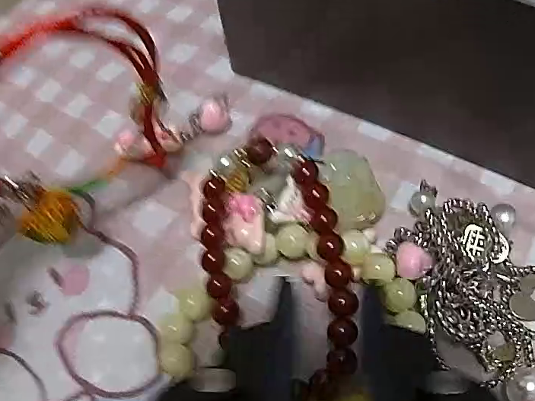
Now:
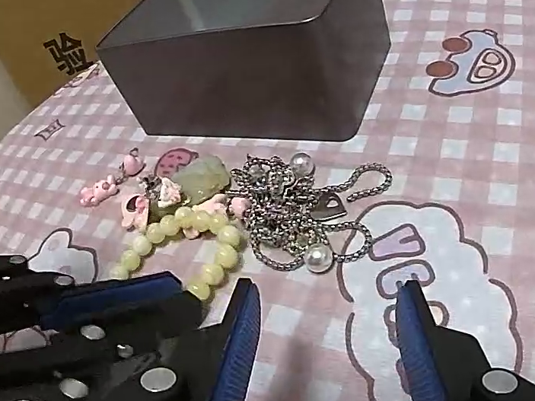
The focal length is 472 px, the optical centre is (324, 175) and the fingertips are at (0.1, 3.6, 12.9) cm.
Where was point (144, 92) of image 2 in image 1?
[251, 11]
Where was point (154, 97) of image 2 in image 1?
[265, 22]
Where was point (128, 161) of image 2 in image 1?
[210, 111]
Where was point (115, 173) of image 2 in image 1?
[181, 124]
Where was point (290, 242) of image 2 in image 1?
[485, 347]
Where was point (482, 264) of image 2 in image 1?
out of view
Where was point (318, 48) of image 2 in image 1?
out of view
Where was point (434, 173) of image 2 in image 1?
out of view
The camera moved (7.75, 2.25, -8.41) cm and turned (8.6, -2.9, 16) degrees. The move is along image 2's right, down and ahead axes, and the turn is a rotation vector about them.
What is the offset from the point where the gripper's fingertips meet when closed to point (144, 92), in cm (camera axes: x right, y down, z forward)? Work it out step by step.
Same point in image 1: (251, 11)
Lens distortion: too large to triangulate
Estimated depth ≈ 24.9 cm
Right of the camera ≈ -10.2 cm
Down from the camera ≈ -4.7 cm
Offset = (right, down, depth) − fingertips = (-10.2, -4.7, 24.9) − (0.1, 3.6, 12.9) = (-10.3, -8.3, 12.0) cm
Is that point where the fingertips would close? no
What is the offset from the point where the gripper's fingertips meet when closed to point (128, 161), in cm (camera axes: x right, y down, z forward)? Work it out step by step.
Same point in image 1: (210, 111)
Lens distortion: too large to triangulate
Estimated depth ≈ 25.0 cm
Right of the camera ≈ -11.0 cm
Down from the camera ≈ -0.8 cm
Offset = (right, down, depth) − fingertips = (-11.0, -0.8, 25.0) − (0.1, 3.6, 12.9) = (-11.1, -4.4, 12.1) cm
Is that point where the fingertips would close? no
